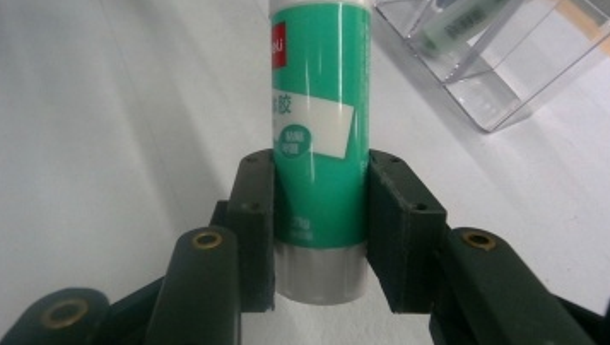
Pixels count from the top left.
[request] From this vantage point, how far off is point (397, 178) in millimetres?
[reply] roughly 89 millimeters
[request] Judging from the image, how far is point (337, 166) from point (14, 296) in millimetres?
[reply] roughly 120 millimeters
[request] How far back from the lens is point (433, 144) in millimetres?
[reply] roughly 219 millimeters
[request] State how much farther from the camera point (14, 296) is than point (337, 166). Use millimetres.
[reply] roughly 30 millimeters
